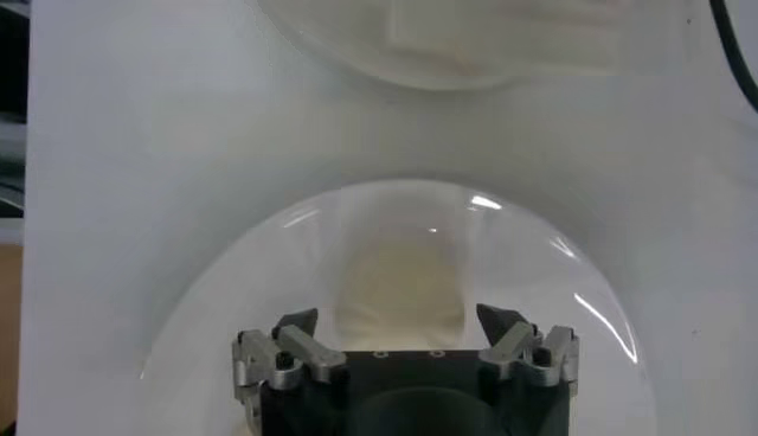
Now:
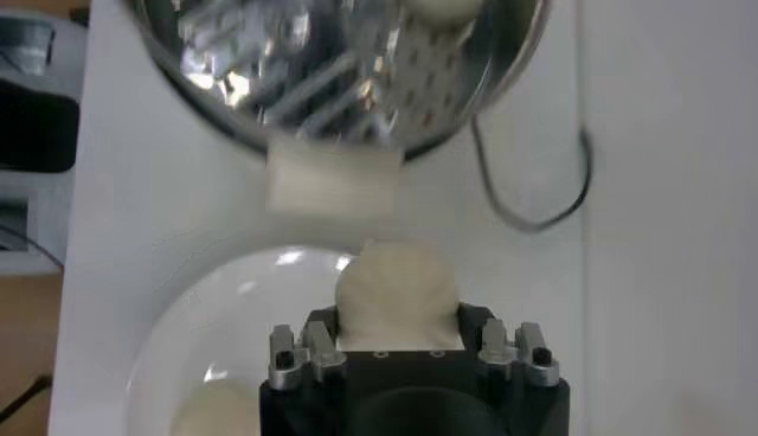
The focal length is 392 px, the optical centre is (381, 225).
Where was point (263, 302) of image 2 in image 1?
[349, 278]
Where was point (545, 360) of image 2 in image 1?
on the gripper
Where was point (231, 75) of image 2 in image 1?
out of view
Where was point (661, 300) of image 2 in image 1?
out of view
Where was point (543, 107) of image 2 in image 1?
out of view
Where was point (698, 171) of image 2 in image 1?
out of view
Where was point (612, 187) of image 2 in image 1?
out of view
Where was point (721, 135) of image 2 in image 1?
out of view
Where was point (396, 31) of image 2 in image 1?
out of view
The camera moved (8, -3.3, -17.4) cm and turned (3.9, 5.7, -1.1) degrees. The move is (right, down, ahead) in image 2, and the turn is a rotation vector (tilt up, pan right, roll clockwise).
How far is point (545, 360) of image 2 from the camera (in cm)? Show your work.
Match in image 1: it moves with the camera, so can't triangulate
Depth ≈ 15.1 cm
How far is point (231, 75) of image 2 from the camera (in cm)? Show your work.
Match in image 1: out of view, so can't triangulate
Depth ≈ 28.6 cm
